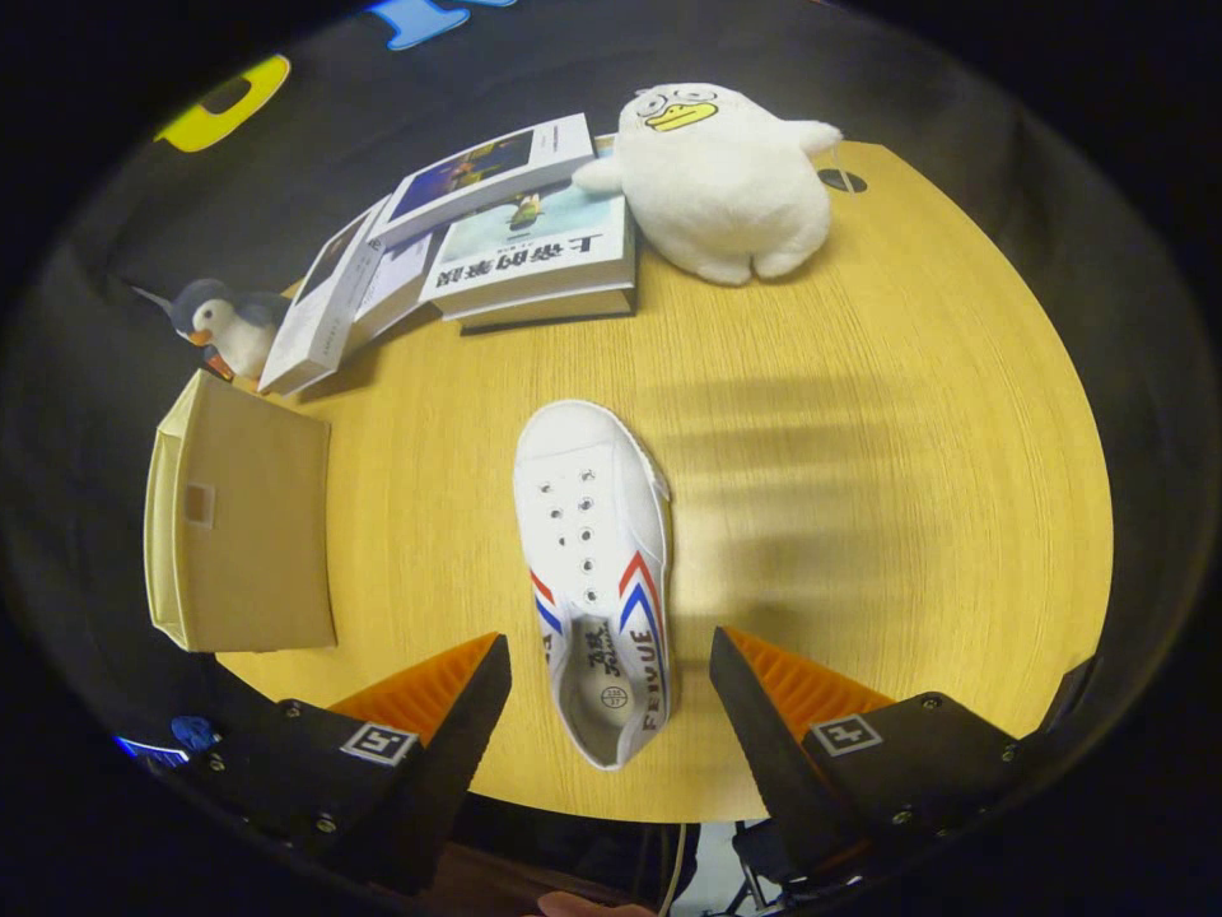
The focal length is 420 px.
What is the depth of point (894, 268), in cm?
25.8
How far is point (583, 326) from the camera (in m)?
0.32
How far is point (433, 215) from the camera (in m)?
0.29
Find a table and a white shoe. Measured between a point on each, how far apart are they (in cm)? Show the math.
Table: at (876, 484), depth ~ 23.0 cm
White shoe: at (593, 561), depth ~ 21.7 cm
Offset across the image ~ 18.5 cm
Depth offset = 23.0 - 21.7 = 1.3 cm
Distance = sqrt(offset across the image**2 + depth offset**2) = sqrt(18.5**2 + 1.3**2) = 18.5 cm
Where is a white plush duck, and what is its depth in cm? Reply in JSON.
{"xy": [722, 178], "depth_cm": 18.8}
